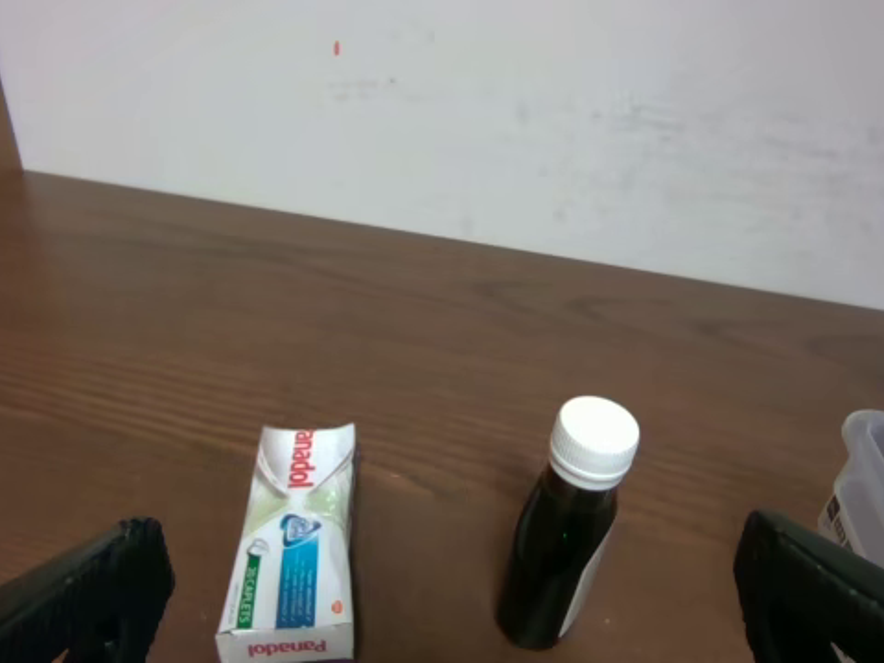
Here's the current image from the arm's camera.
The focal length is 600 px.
Suppose the white cap at column 595, row 430 gets nudged to the left in the picture; would it end up more centred?
A: no
B: yes
B: yes
Would a gripper entering from the right border of the photo reach the white cap at column 595, row 430 sooner than one entering from the left border?
A: no
B: yes
B: yes
Which side of the frame should the arm head for if it wants to touch the white Panadol box at column 290, row 599: right or left?
A: right
B: left
B: left
